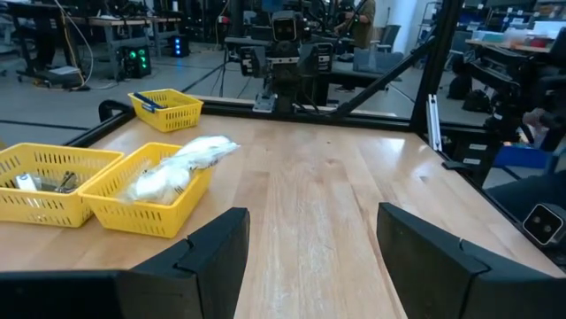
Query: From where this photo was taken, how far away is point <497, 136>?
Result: 0.711 m
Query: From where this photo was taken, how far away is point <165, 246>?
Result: 0.324 m
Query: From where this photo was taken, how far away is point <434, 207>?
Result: 0.442 m
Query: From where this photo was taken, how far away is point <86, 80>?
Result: 3.864 m
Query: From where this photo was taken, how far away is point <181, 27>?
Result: 5.509 m
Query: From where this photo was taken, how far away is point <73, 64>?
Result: 3.876 m
